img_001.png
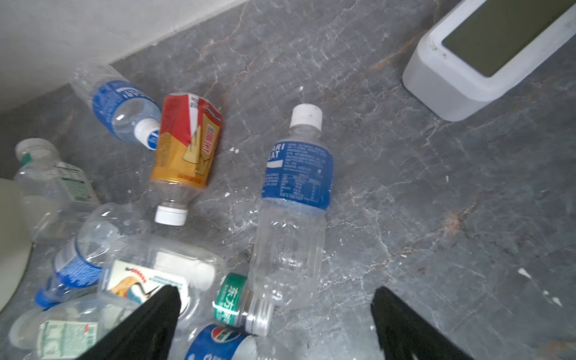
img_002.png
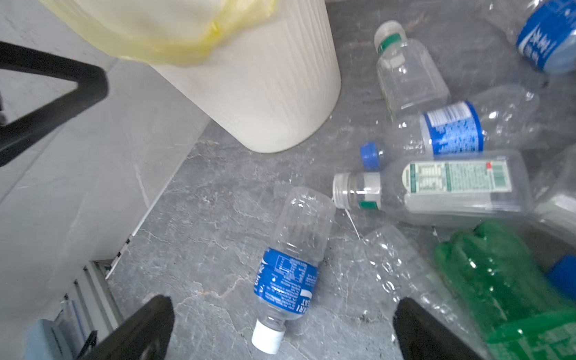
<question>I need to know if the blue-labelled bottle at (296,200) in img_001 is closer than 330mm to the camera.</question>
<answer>Yes</answer>
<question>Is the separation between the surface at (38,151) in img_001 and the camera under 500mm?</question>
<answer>Yes</answer>
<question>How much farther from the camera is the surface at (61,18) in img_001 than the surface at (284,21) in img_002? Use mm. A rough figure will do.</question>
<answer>73</answer>
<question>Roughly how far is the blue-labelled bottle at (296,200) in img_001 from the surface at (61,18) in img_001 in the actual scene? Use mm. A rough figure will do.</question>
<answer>440</answer>
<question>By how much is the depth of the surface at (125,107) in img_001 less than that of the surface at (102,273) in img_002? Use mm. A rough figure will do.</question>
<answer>240</answer>
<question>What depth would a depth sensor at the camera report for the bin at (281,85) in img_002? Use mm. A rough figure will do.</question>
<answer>281</answer>
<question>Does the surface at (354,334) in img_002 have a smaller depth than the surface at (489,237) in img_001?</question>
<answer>No</answer>
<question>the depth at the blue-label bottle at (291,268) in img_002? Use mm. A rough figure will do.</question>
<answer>237</answer>
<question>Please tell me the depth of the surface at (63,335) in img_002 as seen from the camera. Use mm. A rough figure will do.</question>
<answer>417</answer>
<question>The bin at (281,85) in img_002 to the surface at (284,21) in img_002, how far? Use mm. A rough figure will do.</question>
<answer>66</answer>
